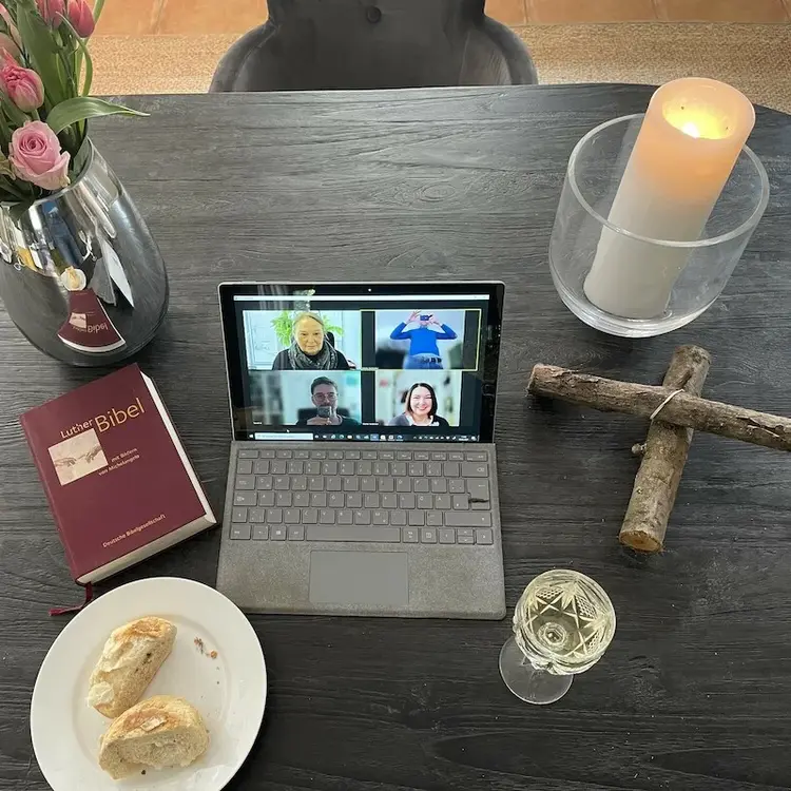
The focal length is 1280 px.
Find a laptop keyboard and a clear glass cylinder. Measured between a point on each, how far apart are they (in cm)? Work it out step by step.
Laptop keyboard: pixel (362, 496), depth ~ 133.1 cm
Clear glass cylinder: pixel (638, 259), depth ~ 136.7 cm
Difference across the image ~ 38.6 cm
Depth difference = 136.7 - 133.1 = 3.6 cm
Distance = sqrt(difference across the image**2 + depth difference**2) = sqrt(38.6**2 + 3.6**2) = 38.8 cm
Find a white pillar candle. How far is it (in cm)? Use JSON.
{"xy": [667, 192], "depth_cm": 132.1}
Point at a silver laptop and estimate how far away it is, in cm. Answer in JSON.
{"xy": [363, 447], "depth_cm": 135.6}
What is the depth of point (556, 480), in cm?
135.3
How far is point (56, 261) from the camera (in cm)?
130.5
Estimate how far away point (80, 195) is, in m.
1.285
